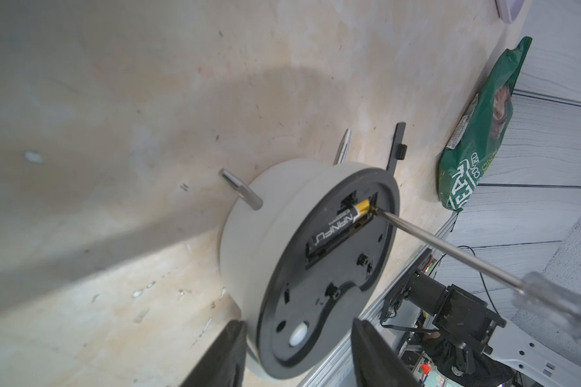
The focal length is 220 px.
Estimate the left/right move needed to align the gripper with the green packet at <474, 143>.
right 275 millimeters
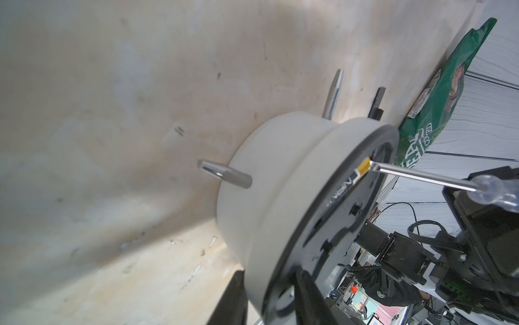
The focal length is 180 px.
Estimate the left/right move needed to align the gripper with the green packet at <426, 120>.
right 273 millimeters
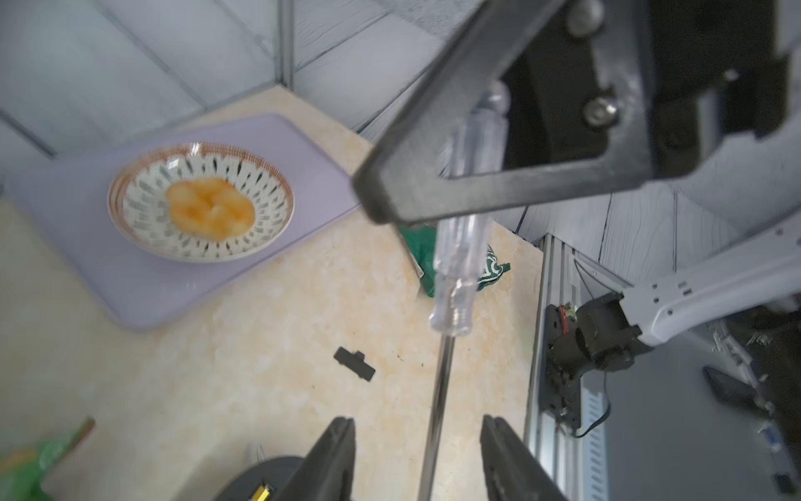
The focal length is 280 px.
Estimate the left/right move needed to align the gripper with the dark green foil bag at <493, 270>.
right 150 millimeters
